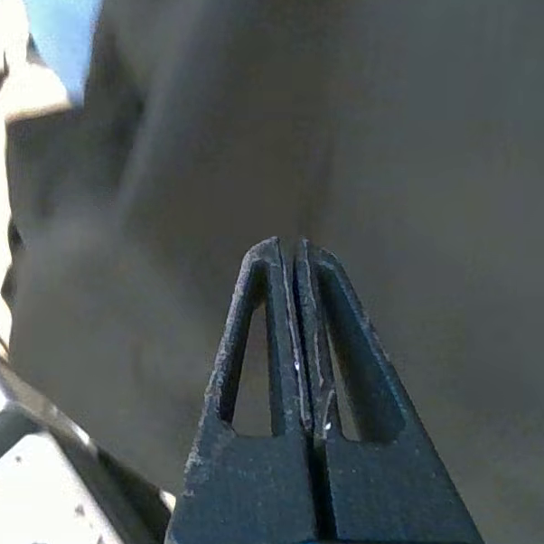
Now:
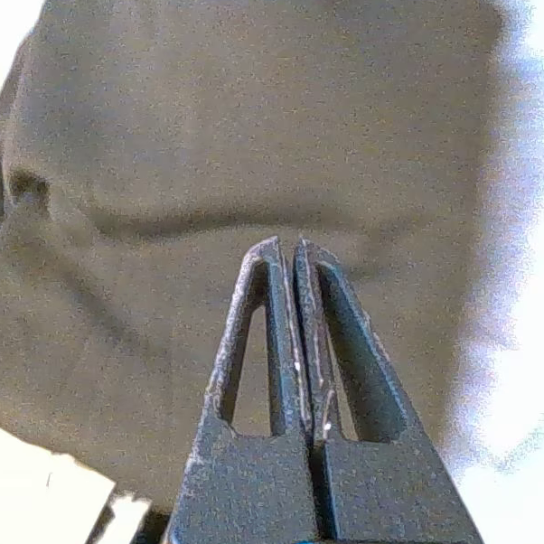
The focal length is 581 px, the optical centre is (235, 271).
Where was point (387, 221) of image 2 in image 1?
out of view
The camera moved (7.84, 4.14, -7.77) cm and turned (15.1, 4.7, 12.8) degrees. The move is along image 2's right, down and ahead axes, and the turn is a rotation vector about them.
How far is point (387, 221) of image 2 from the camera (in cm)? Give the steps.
Same point in image 1: out of view, so can't triangulate
Depth by eye ~ 26.2 cm
